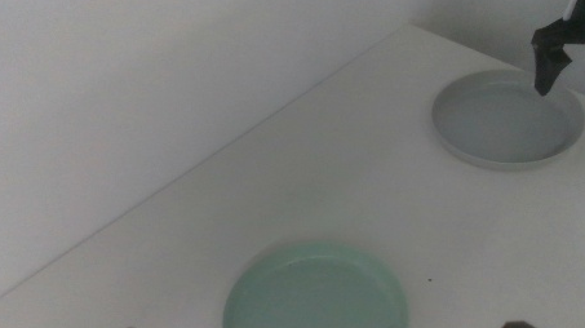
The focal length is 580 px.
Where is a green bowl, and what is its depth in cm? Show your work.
Location: (317, 319)
Endpoints: (224, 321), (407, 321)
Size in the image = 407 − 224 = 183 px
True size ≈ 18.6 cm
Distance from the camera = focal length × true size ÷ size in the image = 580 × 18.6 ÷ 183 = 59.0 cm
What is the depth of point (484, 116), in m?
0.752
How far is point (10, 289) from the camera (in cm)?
68.7
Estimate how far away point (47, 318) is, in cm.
65.6
